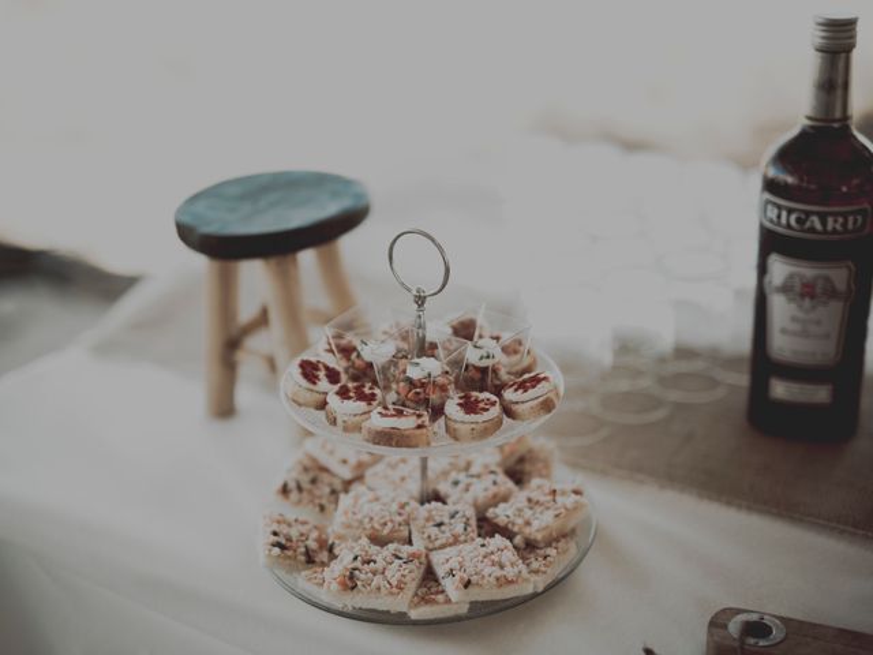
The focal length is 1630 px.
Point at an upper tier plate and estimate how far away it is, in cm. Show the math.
Pixel: (438, 433)
Edges: (299, 422), (547, 419)
Apparent size = sqrt((547 - 299)^2 + (422 - 419)^2) = 248 px
Actual size ≈ 17.1 cm
Depth = focal length * actual size / apparent size = 1630 * 17.1 / 248 = 112.4 cm
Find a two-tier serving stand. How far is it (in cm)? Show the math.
Pixel: (426, 453)
Edges: (407, 229), (442, 622)
Apparent size = sqrt((442 - 407)^2 + (622 - 229)^2) = 395 px
Actual size ≈ 27.3 cm
Depth = focal length * actual size / apparent size = 1630 * 27.3 / 395 = 112.7 cm
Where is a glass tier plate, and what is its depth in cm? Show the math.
Pixel: (474, 609)
Edges: (285, 590), (588, 551)
Apparent size = sqrt((588 - 285)^2 + (590 - 551)^2) = 305 px
Actual size ≈ 21.2 cm
Depth = focal length * actual size / apparent size = 1630 * 21.2 / 305 = 113.3 cm
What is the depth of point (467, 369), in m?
1.164
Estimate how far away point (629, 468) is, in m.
1.303
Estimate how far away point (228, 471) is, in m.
1.326
